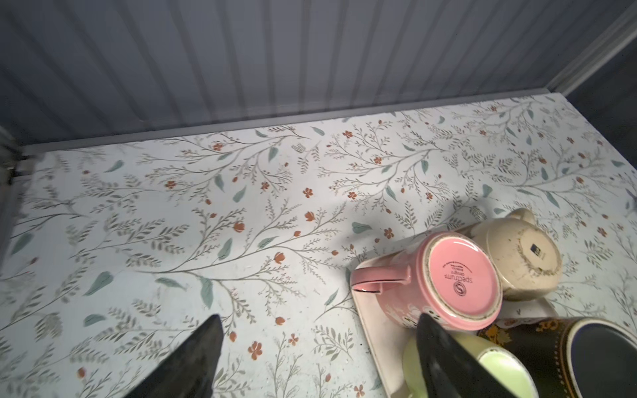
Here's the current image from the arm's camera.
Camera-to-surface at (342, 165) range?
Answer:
About 39.9 centimeters from the camera.
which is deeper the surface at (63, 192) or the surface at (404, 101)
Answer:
I'd go with the surface at (404, 101).
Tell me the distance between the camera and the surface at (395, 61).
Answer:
Looks like 41.8 centimeters.
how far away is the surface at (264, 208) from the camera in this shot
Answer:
That's 34.7 centimeters.
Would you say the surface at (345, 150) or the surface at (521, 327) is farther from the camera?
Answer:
I'd go with the surface at (345, 150).
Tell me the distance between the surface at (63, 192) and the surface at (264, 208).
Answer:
Just about 29.0 centimeters.
